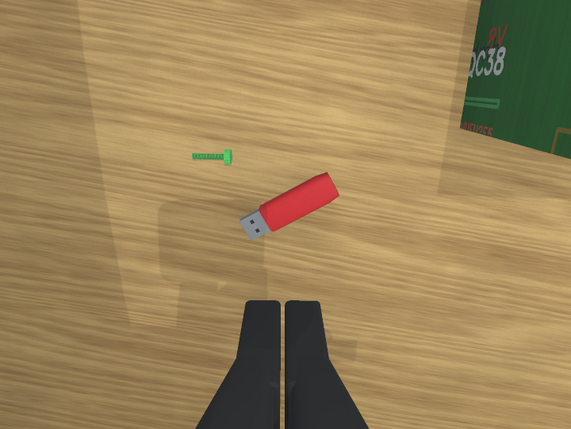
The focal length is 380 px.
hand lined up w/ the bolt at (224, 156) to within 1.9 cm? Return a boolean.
false
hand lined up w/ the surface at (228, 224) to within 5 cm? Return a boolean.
true
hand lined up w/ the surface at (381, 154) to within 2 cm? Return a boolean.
false
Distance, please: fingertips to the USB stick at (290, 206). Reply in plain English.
From the end effector fingertips to the USB stick at (290, 206) it is 10.3 cm.
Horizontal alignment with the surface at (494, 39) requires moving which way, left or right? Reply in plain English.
From the hand's current position, the surface at (494, 39) is to the right.
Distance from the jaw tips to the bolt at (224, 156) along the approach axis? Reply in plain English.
Moving straight along its axis, the tool tip reaches the level of the bolt at (224, 156) after 10.7 cm.
